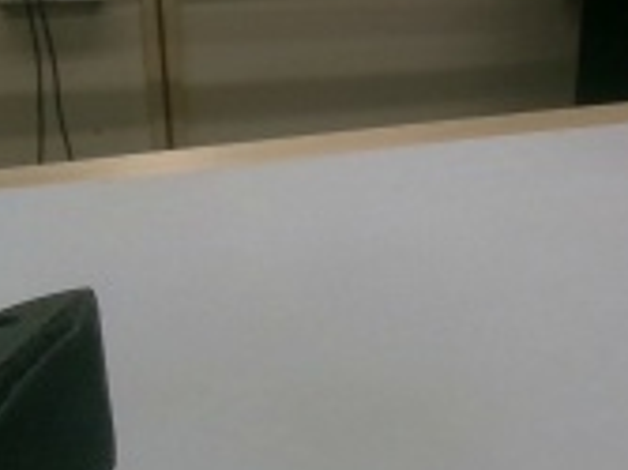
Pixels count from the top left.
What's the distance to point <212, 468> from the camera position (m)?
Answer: 0.239 meters
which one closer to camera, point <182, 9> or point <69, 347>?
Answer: Point <69, 347>
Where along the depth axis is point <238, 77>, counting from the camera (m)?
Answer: 1.608 meters
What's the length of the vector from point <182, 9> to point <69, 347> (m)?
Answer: 1.496 meters
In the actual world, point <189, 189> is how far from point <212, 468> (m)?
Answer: 0.209 meters
